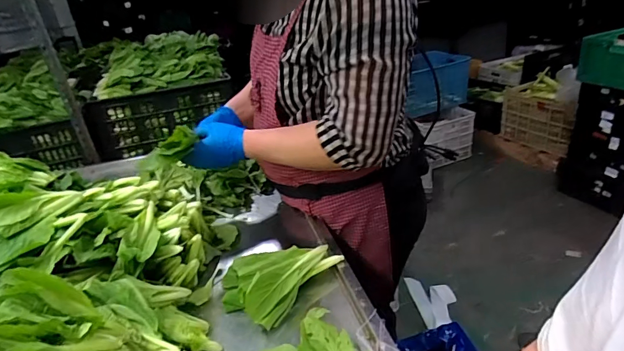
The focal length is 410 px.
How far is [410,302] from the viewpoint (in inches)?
66.72

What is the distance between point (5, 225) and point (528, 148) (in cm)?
256.0

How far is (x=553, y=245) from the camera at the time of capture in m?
1.877

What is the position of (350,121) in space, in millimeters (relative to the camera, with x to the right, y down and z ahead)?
(60, -84, 644)

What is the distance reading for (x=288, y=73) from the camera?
693 mm

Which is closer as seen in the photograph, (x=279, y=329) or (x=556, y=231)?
(x=279, y=329)

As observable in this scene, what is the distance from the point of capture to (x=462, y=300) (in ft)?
5.533

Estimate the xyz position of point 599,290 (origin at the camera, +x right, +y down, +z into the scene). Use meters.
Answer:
(0.184, 0.073, 0.260)

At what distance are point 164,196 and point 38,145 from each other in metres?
0.790

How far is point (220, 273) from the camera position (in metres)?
0.761

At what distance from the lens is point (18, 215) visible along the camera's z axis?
22.75 inches

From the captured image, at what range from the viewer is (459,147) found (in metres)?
2.598

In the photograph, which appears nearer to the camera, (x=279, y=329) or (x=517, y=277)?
(x=279, y=329)

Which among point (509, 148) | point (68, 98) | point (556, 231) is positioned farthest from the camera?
point (509, 148)

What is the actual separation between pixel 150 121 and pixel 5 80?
63.0 cm

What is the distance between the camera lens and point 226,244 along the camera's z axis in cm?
83.4

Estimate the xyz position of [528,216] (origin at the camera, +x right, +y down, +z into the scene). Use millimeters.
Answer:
(1111, 213, 2100)

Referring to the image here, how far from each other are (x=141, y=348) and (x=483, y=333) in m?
1.396

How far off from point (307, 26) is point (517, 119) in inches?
86.25

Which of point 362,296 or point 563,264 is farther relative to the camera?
point 563,264

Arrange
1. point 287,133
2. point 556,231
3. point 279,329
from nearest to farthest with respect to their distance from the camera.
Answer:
point 279,329
point 287,133
point 556,231

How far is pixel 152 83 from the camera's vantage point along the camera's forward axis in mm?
1366

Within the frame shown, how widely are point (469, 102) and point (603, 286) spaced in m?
2.621
